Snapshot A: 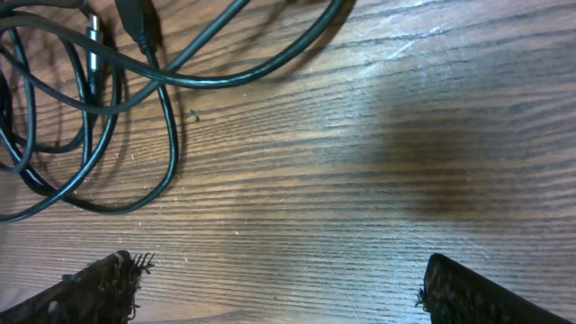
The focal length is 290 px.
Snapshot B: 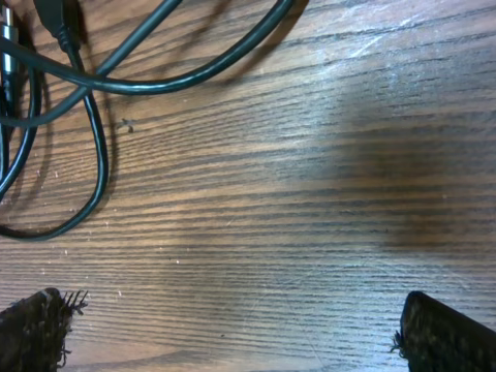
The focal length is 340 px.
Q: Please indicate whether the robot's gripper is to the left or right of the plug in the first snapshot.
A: right
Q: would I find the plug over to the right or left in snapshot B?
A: left
